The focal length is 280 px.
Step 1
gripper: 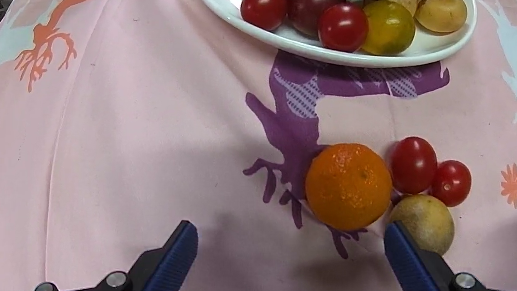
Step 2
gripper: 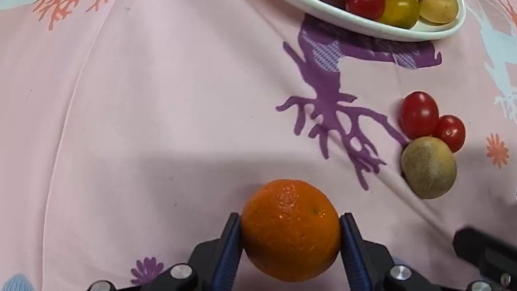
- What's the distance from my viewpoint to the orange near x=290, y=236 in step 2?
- About 10.0 centimeters.
